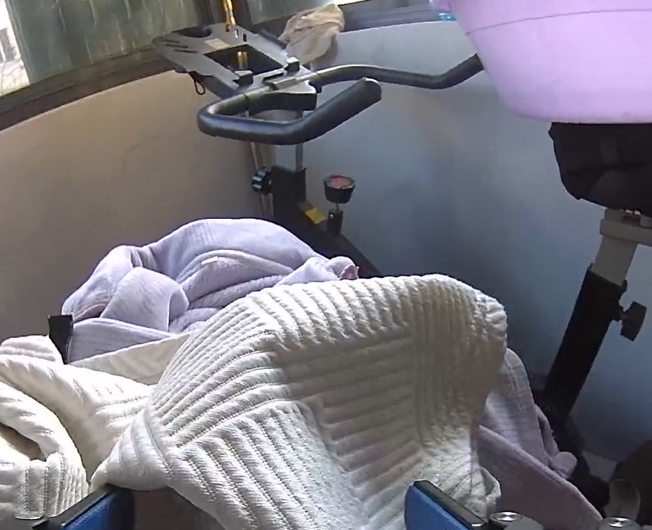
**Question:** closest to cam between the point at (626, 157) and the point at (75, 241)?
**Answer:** point at (626, 157)

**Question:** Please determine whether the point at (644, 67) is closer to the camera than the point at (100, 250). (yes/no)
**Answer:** Yes

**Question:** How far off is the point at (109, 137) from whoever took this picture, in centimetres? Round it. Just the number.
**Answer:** 113

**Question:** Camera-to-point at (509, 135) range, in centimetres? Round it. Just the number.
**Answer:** 102

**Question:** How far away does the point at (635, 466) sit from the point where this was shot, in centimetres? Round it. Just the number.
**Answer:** 92

